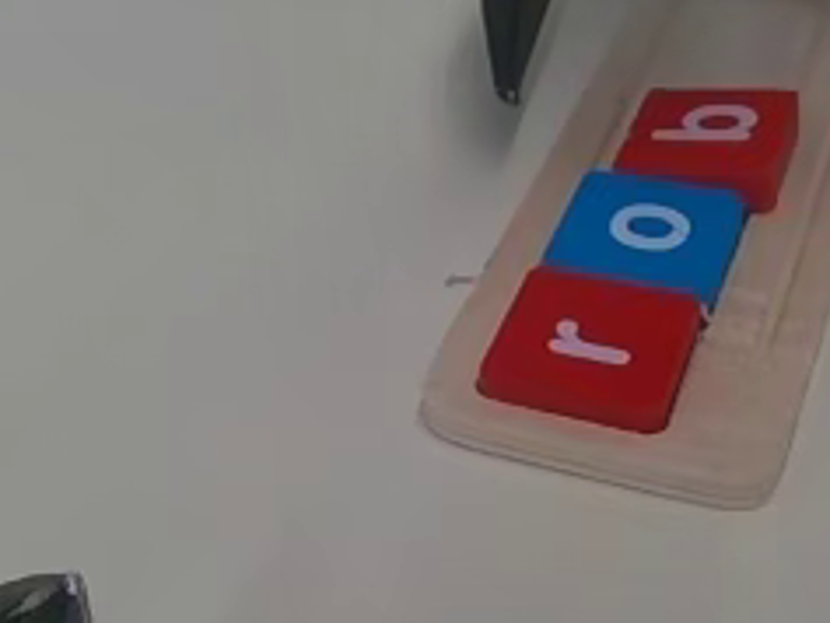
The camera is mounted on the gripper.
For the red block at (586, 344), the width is 3.0 cm.
